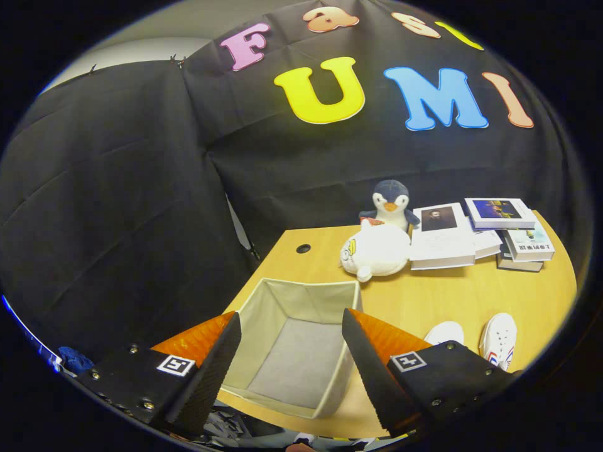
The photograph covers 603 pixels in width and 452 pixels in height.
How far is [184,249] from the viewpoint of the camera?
0.769 m

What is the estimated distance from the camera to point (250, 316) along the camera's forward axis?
1.092 ft

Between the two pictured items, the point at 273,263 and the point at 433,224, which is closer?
the point at 433,224

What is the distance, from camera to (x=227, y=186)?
0.978 meters

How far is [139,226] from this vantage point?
0.589m

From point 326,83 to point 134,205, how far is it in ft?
2.868

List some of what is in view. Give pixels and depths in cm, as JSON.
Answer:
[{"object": "worktop", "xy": [448, 301], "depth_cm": 34.1}, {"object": "storage box", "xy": [265, 314], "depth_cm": 36.7}, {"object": "penguin plush", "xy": [391, 202], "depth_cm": 51.1}, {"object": "white plush toy", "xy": [375, 251], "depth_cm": 46.1}]

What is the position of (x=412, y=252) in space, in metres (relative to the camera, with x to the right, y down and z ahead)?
(0.271, 0.071, 0.448)

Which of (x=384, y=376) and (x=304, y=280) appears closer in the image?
(x=384, y=376)

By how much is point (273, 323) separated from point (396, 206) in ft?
1.473

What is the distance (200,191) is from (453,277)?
1003 mm

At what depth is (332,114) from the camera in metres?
0.653

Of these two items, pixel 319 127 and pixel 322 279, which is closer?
pixel 322 279

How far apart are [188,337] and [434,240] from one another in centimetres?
53.7

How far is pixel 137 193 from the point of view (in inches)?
22.60

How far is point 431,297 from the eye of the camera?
0.372 m

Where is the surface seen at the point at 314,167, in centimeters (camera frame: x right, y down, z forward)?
(5.3, -27.0, 79.6)

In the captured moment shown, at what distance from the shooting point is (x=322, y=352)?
13.48 inches
